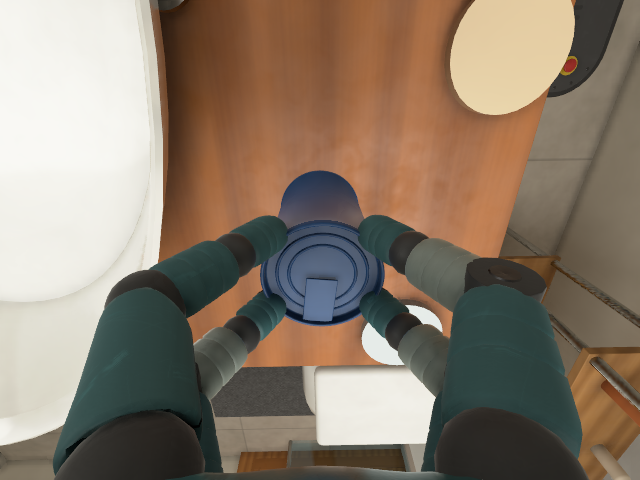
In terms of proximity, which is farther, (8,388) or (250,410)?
(250,410)

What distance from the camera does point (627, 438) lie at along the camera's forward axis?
0.78 meters

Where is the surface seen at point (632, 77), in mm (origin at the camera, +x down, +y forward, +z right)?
(-581, 1022, 1116)

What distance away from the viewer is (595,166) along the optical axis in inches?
45.82

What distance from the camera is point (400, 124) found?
1.047ft

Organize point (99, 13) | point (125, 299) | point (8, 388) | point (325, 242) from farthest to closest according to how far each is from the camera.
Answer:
1. point (8, 388)
2. point (99, 13)
3. point (325, 242)
4. point (125, 299)

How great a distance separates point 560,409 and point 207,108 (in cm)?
35.3

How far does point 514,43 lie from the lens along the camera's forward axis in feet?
0.90

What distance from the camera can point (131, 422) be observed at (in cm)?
4.1

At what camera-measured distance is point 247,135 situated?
12.70 inches

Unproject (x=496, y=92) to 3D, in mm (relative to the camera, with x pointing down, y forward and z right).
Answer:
(-151, 293, 181)

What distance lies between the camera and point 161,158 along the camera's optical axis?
177 millimetres

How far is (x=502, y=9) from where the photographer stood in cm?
26.3

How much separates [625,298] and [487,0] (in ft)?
4.38

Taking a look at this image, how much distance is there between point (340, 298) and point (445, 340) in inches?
1.85

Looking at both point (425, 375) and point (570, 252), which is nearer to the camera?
point (425, 375)

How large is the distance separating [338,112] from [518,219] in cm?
131.8

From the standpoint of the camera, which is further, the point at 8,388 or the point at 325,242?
the point at 8,388

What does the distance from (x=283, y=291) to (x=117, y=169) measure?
0.30m

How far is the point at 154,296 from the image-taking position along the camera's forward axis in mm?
66

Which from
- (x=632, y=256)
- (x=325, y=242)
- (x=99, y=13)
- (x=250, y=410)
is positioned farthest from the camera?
(x=250, y=410)

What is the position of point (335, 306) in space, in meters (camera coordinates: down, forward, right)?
(0.031, 0.134, 0.007)

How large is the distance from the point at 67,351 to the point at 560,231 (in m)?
1.73
